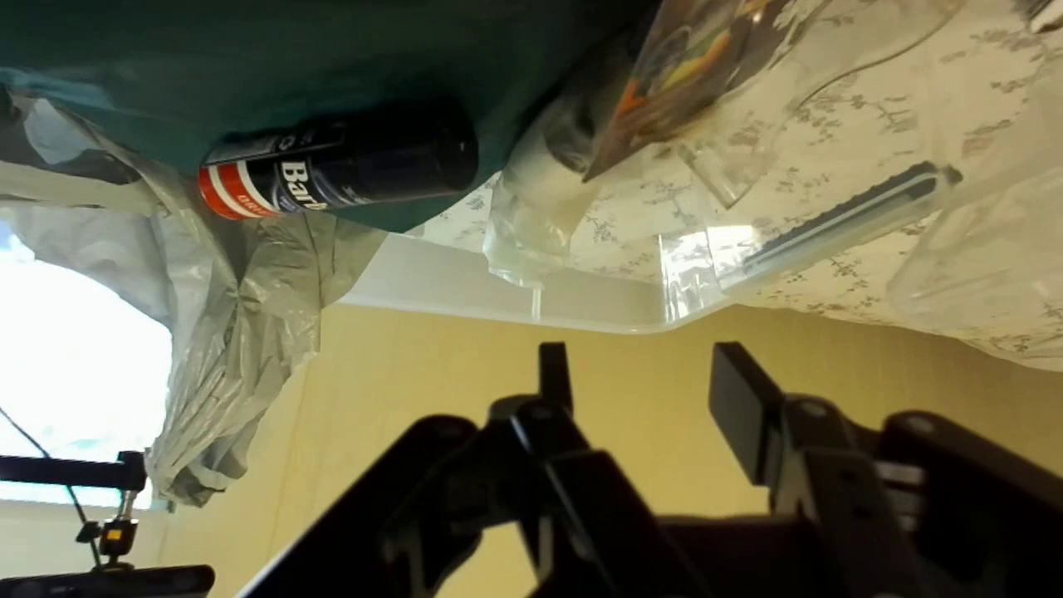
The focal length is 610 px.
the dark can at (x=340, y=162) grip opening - 37 millimetres
